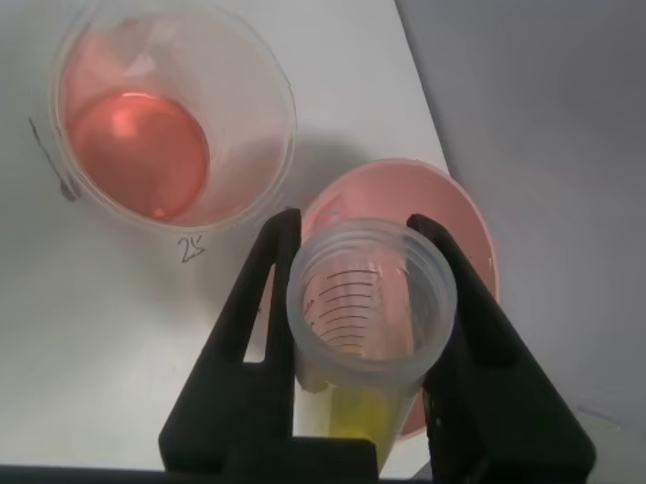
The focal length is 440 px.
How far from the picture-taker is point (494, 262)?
0.881ft

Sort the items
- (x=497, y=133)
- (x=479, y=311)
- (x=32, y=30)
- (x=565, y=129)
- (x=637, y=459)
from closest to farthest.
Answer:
(x=479, y=311) → (x=32, y=30) → (x=565, y=129) → (x=497, y=133) → (x=637, y=459)

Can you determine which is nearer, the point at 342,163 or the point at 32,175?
the point at 32,175

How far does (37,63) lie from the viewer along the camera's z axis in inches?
8.18

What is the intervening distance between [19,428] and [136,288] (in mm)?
85

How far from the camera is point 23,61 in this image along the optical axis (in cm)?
20.5

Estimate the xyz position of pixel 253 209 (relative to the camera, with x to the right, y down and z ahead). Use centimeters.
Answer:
(-4.2, -2.0, 26.6)

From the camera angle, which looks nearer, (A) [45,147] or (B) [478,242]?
(A) [45,147]

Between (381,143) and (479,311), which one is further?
(381,143)

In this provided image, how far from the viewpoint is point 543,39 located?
25.1 centimetres

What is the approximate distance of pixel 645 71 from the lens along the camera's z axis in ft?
0.718

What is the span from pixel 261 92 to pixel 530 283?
0.799ft

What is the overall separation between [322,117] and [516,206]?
0.503 ft

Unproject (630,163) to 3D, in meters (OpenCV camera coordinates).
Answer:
(0.171, -0.044, 0.244)

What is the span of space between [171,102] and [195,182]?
0.147 feet

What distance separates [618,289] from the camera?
0.931 ft

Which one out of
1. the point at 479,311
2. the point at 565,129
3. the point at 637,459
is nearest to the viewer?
the point at 479,311

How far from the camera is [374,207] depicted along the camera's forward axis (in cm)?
27.1

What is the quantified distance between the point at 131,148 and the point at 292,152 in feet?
0.316

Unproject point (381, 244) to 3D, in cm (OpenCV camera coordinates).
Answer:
(1.4, 0.1, 10.5)

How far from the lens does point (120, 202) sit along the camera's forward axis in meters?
0.226

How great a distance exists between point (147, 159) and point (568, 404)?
37.4 centimetres

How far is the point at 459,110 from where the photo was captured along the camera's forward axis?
0.318 meters
